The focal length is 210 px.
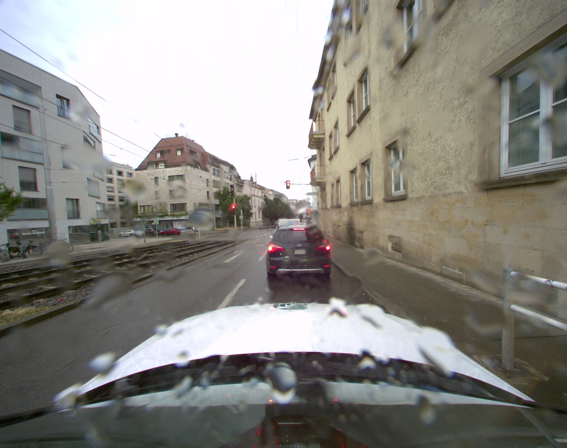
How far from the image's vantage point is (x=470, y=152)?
157 inches

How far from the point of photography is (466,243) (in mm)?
4176

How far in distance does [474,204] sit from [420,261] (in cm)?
217

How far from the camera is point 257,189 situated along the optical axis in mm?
79481

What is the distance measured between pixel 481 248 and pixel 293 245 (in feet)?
12.1

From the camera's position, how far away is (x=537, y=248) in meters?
2.97

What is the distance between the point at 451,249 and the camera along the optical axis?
15.0 ft

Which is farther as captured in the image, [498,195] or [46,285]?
[46,285]

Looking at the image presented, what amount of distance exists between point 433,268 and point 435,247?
0.52m

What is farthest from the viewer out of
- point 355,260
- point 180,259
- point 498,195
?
point 180,259

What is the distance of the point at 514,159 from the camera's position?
3.66 m

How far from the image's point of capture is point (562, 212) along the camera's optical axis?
2.69 meters

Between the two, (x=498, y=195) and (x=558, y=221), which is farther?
(x=498, y=195)

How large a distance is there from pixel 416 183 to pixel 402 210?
1.03 metres

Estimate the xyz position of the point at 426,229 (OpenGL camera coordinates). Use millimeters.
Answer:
(3510, -164, -5338)

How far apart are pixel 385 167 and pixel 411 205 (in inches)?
82.9

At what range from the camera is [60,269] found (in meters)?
8.36

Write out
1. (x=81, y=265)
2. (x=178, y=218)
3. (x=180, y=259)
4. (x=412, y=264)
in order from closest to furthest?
(x=412, y=264) → (x=180, y=259) → (x=81, y=265) → (x=178, y=218)

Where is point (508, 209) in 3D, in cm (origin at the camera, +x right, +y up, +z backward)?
(349, 20, -335)

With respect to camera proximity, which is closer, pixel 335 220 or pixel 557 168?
pixel 557 168

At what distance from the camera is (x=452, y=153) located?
14.5ft

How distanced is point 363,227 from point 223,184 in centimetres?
5576

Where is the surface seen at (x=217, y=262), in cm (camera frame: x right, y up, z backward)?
(-285, -159, -863)
